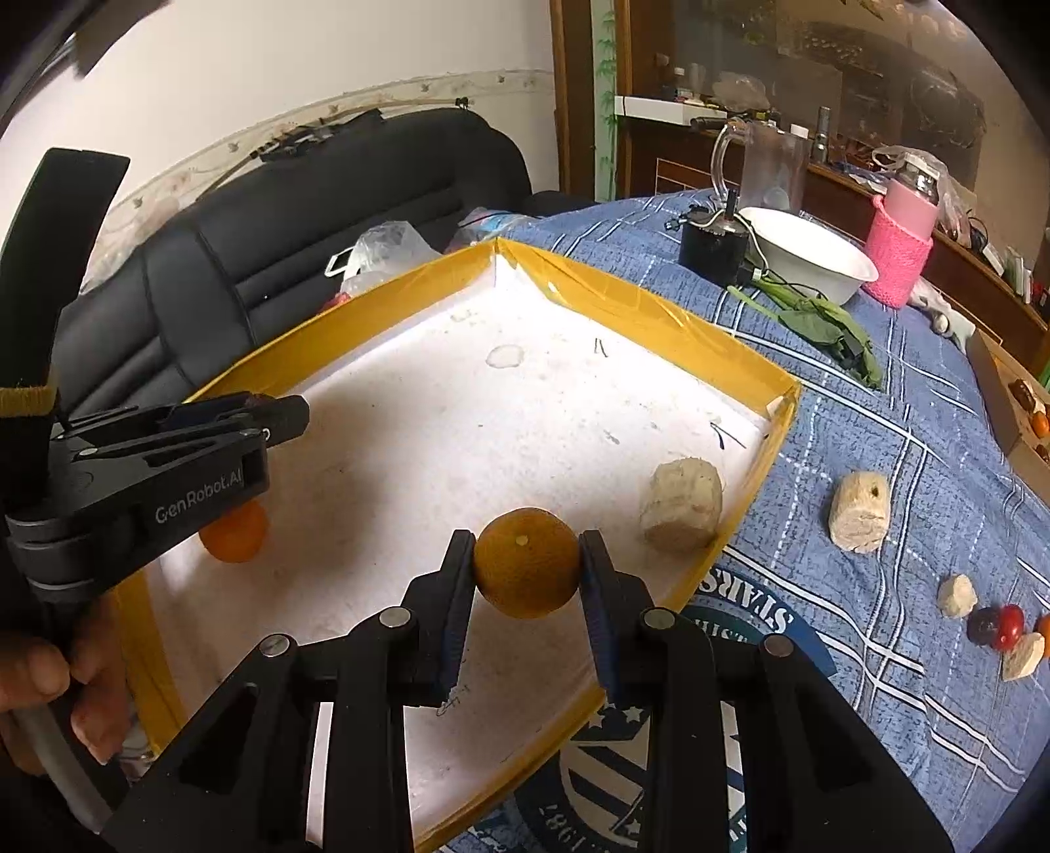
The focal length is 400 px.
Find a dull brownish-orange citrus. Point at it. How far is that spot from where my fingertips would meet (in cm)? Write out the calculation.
Where the fingertips would meet: pixel (524, 548), depth ≈ 12.9 cm
Dull brownish-orange citrus: pixel (526, 555), depth ≈ 9.8 cm
Ahead = object depth − fingertip depth = 9.8 − 12.9 = -3.1 cm
Right of the fingertips ≈ 0.0 cm
Down from the fingertips ≈ -0.7 cm
Distance = √(ahead² + right² + down²) = √((-3.1)² + 0.0² + (-0.7)²) = 3.2 cm
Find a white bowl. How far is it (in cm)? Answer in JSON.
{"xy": [825, 256], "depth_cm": 29.3}
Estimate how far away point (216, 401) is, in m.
0.148
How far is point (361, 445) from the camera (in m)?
0.200
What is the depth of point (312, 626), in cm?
13.9
